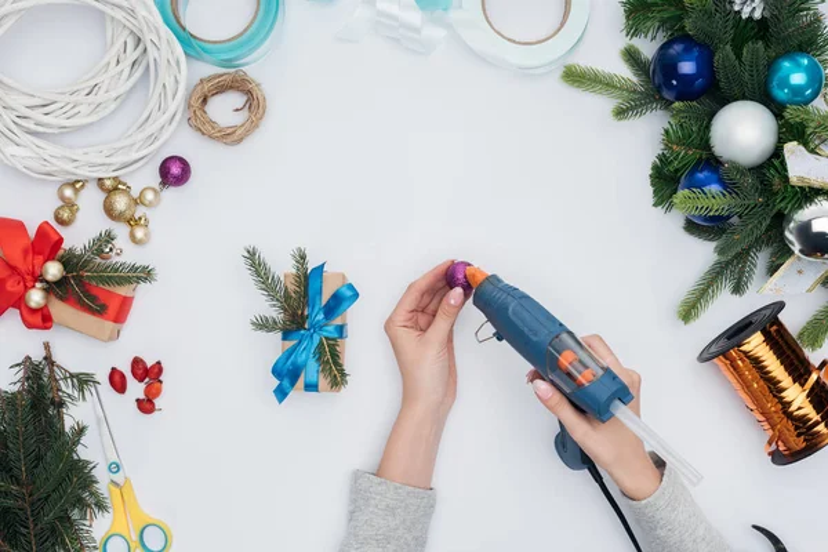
larger camera distance the blue glue gun or the small twine wreath seen at <222, 87>: The small twine wreath.
range to the fir sprig on present seen at <293, 309>: 119 cm.
the white christmas ball seen at <744, 134> ↔ the blue christmas ball seen at <682, 69> distance: 9 cm.
straight-line distance the small twine wreath seen at <222, 87> to the blue glue gun seen at <552, 356>: 47 cm.
distance camera to the blue christmas ball seen at <682, 69>: 114 cm.
the white christmas ball seen at <744, 134> distance from lens: 111 cm.
measured depth of the blue satin ribbon seen at <312, 336>: 120 cm.
